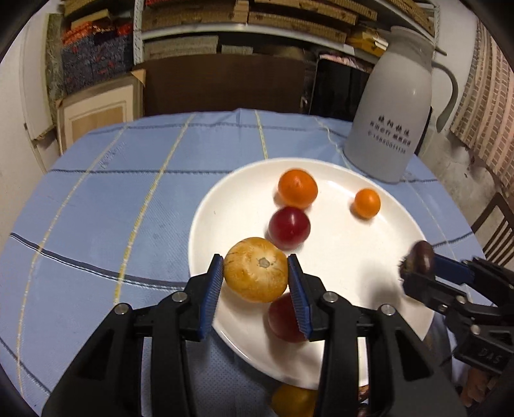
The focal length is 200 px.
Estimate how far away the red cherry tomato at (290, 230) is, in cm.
17.5
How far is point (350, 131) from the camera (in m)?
0.332
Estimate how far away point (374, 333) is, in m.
0.058
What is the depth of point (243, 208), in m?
0.206
